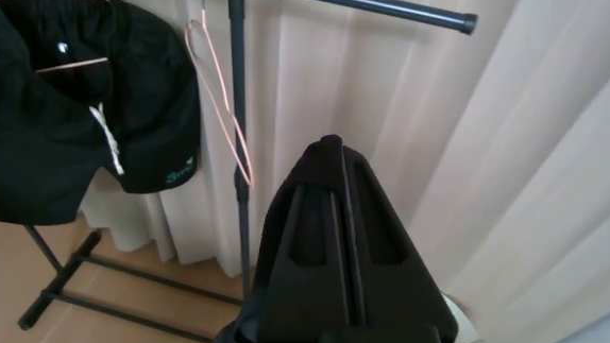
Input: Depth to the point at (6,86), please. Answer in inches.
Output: Approximately 23in.
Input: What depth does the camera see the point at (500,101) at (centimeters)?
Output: Approximately 65cm.
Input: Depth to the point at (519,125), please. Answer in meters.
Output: Approximately 0.69m.
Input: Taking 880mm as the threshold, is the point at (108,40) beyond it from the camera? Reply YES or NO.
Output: NO.
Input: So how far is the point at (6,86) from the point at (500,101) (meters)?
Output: Approximately 0.88m.
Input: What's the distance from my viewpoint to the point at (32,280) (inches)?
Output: Approximately 53in.
